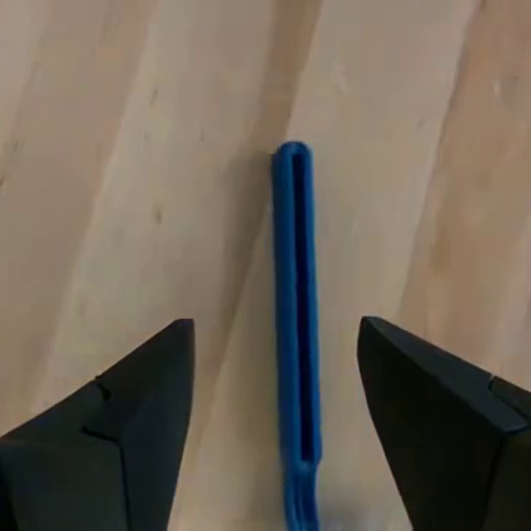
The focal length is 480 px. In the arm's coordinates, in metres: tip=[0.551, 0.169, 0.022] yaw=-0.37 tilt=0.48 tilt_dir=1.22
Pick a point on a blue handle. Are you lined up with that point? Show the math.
Blue handle: at (294, 233)
Going straight down, the gripper lands at: (287, 347)
Offset right in the picture ≈ 0.002 m
Offset up in the picture ≈ 0.025 m
Picture right, in the arm's axes = (cos(yaw), sin(yaw)) = (cos(-0.37), sin(-0.37)) = (0.932, -0.362)
Picture up, in the arm's axes = (-sin(yaw), cos(yaw)) = (0.362, 0.932)
Move = offset right × picture right + offset up × picture up = 0.002 × (0.932, -0.362) + 0.025 × (0.362, 0.932) = (0.011, 0.023) m
Goal = tip + move = (0.551, 0.169) + (0.011, 0.023) = (0.562, 0.192) m
Distance to move = √(0.011² + 0.023²) = 0.025 m
Lined up (within 0.02 m)? 0.025 ≥ 0.02, so no
